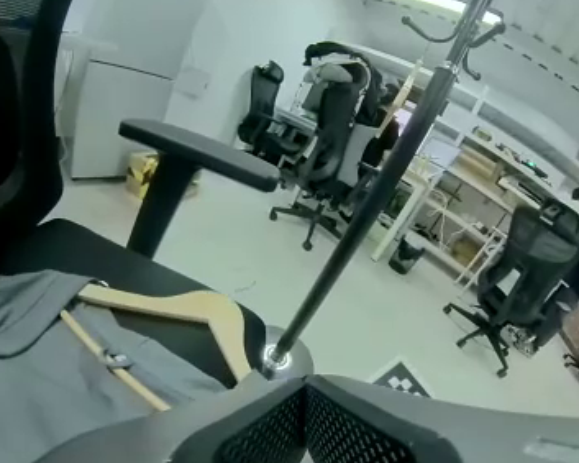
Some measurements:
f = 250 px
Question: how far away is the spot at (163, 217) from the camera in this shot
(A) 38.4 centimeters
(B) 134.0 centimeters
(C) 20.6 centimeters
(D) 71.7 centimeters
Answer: A

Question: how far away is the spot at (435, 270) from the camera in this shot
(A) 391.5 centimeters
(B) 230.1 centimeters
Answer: B

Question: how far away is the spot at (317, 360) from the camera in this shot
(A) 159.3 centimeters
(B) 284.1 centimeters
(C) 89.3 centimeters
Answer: C

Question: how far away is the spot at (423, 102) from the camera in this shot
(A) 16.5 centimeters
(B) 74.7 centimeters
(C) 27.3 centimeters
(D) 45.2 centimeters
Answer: D

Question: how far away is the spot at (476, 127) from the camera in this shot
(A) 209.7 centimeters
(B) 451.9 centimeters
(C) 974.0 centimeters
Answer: A

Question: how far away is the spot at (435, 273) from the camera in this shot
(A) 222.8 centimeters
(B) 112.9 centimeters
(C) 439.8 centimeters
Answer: A

